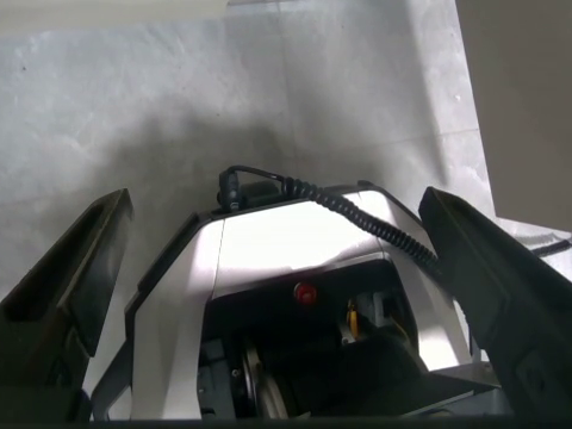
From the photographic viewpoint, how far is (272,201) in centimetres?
48.7

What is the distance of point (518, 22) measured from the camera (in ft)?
1.870

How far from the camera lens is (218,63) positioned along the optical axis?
64.9 centimetres

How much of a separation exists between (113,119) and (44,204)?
0.590 feet

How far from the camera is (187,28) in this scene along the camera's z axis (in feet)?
2.041

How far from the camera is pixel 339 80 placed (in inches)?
28.52

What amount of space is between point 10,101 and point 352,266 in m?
0.569

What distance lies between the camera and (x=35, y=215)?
1.953 feet

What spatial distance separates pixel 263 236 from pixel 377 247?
0.160m

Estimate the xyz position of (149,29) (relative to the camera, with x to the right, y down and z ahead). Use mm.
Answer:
(-220, -298, 603)

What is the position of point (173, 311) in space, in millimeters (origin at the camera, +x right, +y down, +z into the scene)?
(-141, 121, 468)

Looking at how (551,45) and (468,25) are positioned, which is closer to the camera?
(551,45)

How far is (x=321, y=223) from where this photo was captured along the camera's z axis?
0.498m

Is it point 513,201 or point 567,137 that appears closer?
point 567,137

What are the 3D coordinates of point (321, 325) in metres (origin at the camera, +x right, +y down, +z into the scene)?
(0.047, 0.154, 0.539)

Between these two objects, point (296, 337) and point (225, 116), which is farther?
point (225, 116)

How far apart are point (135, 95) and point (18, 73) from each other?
6.87 inches

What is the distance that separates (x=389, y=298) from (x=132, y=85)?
0.519 m

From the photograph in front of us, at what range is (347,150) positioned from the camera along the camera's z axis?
75.7 cm

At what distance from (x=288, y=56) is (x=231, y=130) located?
0.164 metres

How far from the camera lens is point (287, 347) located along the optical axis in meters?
0.531
